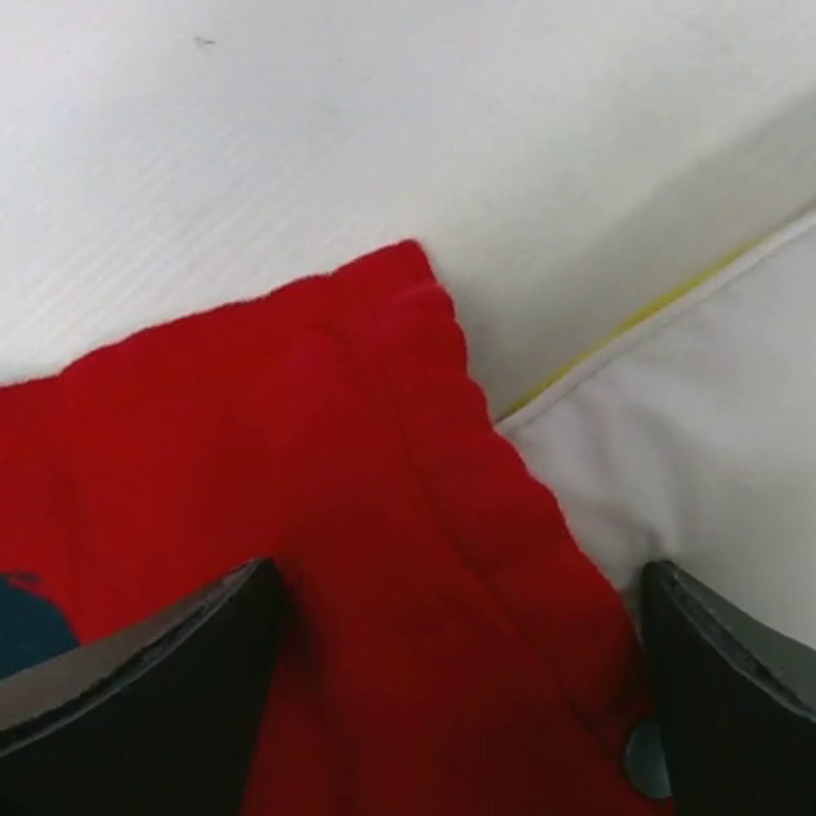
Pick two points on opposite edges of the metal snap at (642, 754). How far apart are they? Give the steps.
Real span ≈ 1.3 cm
Opposite edges: (637, 726), (651, 798)
Span in pixels = sqrt((651 - 637)^2 + (798 - 726)^2) = 73 px
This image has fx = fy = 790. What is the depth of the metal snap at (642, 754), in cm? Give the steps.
Distance = focal length * real span / span in pixels = 790 * 1.3 / 73 = 14.1 cm
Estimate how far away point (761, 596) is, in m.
0.167
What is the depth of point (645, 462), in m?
0.166
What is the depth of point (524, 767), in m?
0.150
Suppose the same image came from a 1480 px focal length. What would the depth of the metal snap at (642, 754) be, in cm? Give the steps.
Distance = focal length * real span / span in pixels = 1480 * 1.3 / 73 = 26.4 cm
